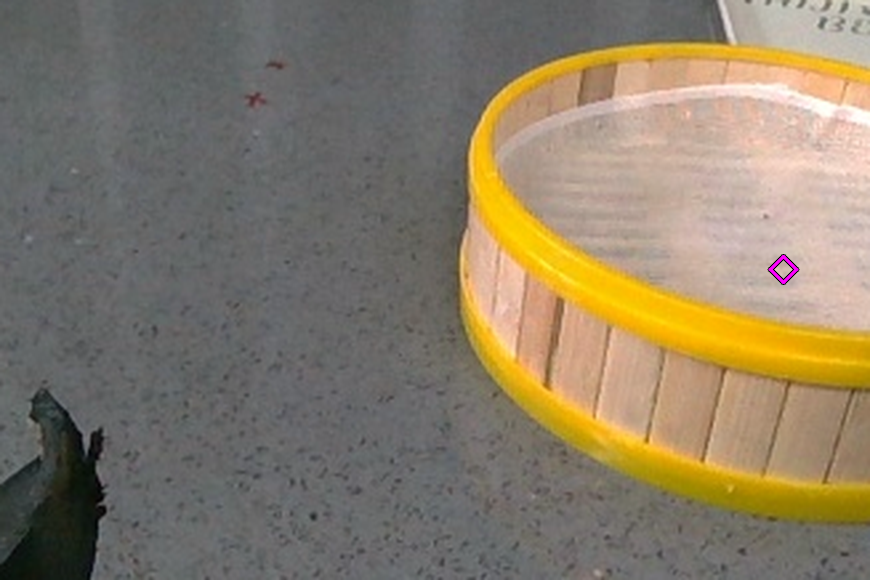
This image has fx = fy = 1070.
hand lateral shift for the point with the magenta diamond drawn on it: 12.0 cm to the right
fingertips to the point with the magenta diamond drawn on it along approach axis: 25.7 cm
